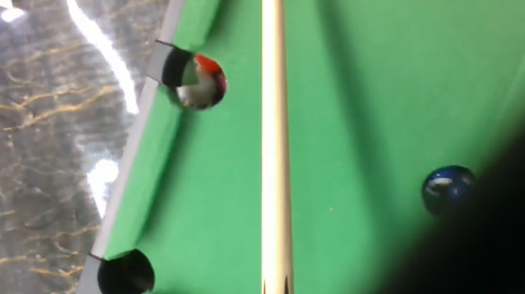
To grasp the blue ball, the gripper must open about 3.2 cm.
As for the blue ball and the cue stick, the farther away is the blue ball.
